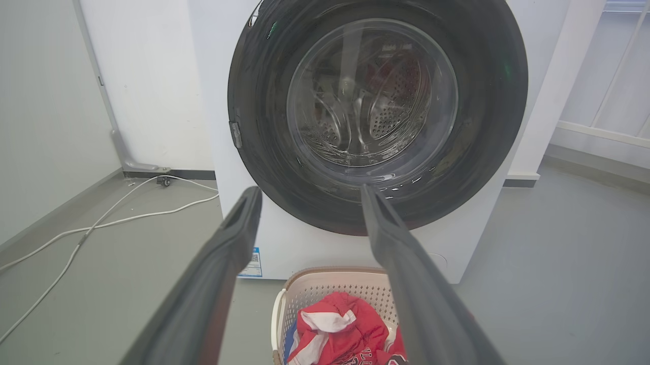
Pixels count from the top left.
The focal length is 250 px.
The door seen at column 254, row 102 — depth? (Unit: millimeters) 421 millimeters.
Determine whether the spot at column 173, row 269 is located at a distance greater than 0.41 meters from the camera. Yep.
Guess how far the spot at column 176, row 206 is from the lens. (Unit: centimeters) 102.1 centimeters.
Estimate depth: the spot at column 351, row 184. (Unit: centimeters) 52.5 centimeters.
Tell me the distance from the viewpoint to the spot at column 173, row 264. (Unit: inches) 29.5 inches.
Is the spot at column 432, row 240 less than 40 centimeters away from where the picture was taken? Nope.
